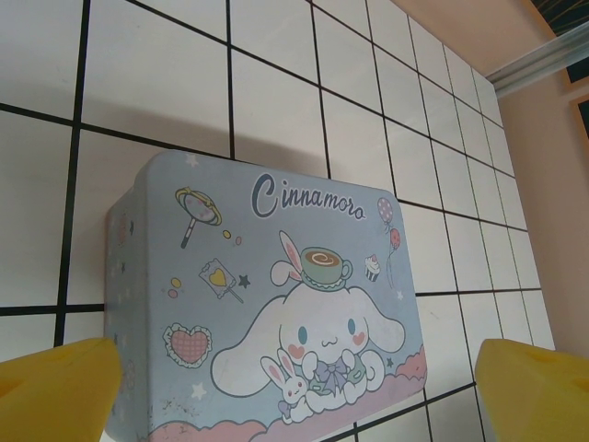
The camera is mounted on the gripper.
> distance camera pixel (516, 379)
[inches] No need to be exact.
3 in
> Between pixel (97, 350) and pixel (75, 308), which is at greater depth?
pixel (75, 308)
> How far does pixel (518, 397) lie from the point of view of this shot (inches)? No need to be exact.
3 in
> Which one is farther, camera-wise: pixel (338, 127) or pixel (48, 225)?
pixel (338, 127)
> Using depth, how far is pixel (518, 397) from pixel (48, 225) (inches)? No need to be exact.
8 in
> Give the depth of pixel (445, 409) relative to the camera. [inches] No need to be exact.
14 in
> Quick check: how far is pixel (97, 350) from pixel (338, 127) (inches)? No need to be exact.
12 in
